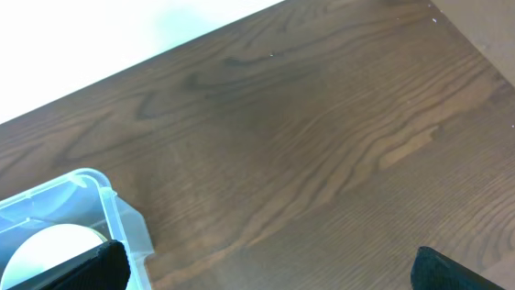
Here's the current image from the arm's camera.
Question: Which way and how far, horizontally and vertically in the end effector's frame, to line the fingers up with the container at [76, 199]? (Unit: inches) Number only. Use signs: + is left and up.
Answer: 8.3, -4.1

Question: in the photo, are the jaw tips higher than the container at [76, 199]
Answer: no

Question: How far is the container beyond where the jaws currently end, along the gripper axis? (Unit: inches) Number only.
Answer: 8.1

